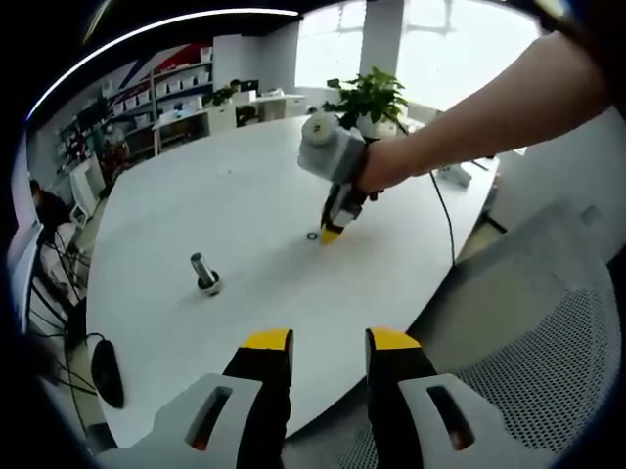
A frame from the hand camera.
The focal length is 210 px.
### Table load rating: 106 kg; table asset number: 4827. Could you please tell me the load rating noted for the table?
The table's load rating is noted as 106 kg.

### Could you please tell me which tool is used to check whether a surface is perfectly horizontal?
A spirit level

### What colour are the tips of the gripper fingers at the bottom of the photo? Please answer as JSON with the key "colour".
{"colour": "yellow"}

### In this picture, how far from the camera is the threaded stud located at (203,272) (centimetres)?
Its depth is about 24.0 centimeters.

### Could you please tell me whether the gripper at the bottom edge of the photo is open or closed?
It is open

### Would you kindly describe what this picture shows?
A wide-angle view of an office-like room shows a large white table with a metal bolt-like part and a small ring on it, while a person's arm reaches in holding a gripper-like device near the ring and another gripper's two fingers appear at the bottom.

